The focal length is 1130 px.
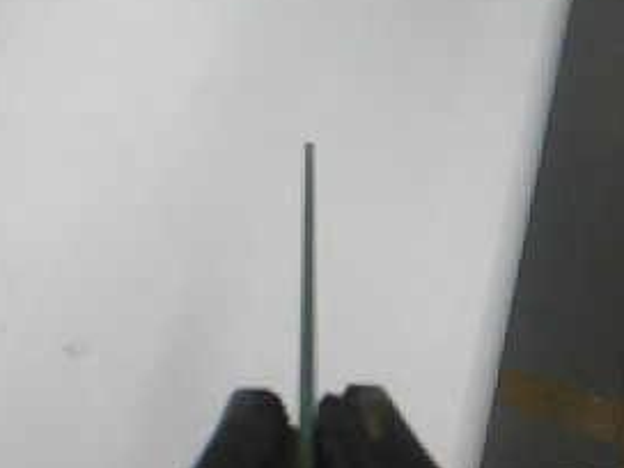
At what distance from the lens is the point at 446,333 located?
0.32 m

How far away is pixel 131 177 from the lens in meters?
0.33

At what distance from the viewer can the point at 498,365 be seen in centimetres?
31.6

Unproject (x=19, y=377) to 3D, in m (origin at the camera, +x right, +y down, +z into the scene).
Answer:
(-0.078, 0.038, 0.302)

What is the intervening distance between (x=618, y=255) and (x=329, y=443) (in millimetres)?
1120

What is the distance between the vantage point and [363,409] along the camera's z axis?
11.0 cm

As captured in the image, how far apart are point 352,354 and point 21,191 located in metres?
0.11

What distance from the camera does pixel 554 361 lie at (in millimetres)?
1113

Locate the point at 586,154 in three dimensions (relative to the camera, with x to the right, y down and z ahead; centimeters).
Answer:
(29.7, -8.6, 122.9)

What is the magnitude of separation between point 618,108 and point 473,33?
94.2 centimetres

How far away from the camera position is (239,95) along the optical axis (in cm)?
34.9

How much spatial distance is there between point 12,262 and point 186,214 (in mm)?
51

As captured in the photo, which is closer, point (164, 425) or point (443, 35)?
point (164, 425)

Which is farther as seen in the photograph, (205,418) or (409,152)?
(409,152)

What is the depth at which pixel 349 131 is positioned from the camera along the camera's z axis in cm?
34.6

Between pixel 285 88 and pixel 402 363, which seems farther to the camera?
pixel 285 88

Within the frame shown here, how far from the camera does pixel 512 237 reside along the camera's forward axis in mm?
333

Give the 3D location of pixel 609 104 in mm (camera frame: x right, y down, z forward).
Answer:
(331, -144, 1261)

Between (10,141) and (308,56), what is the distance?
0.315ft

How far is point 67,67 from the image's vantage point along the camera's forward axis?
13.71 inches

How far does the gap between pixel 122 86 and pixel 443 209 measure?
10.5 centimetres
